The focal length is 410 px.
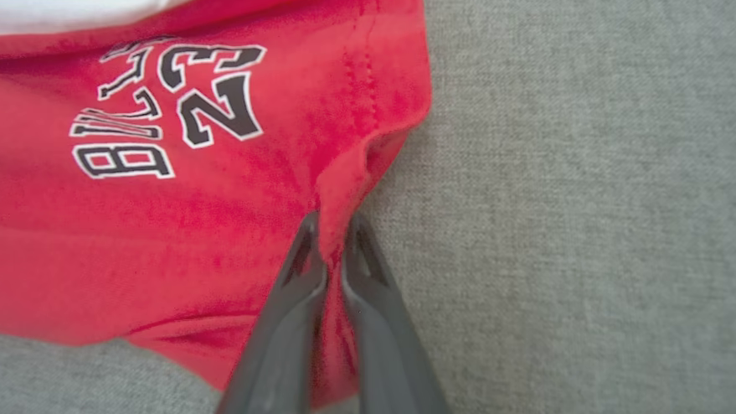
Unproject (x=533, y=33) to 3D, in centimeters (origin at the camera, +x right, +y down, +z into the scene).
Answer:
(4.6, -4.9, 11.4)

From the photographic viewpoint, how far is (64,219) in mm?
107

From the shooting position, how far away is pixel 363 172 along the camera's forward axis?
92 mm

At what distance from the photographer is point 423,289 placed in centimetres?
9.3

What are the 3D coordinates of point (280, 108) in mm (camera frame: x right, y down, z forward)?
(-21, -23, 95)

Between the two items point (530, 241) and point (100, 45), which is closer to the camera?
point (530, 241)

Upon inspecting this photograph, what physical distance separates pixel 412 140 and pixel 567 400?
0.07 meters

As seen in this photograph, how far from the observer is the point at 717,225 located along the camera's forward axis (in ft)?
0.29

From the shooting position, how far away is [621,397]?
0.08 metres

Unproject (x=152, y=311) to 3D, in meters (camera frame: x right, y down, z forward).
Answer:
(-0.052, 0.025, 0.098)

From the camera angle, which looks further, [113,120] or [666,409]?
[113,120]

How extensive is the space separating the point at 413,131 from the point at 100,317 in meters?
0.09

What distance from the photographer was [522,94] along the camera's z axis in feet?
0.35

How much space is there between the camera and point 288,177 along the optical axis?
3.91 inches

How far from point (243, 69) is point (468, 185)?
0.06m

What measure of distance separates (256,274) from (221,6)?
0.244 ft

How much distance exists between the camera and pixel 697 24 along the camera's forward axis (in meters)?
0.11

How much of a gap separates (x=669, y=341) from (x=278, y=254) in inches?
3.27

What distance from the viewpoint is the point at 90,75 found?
0.382ft
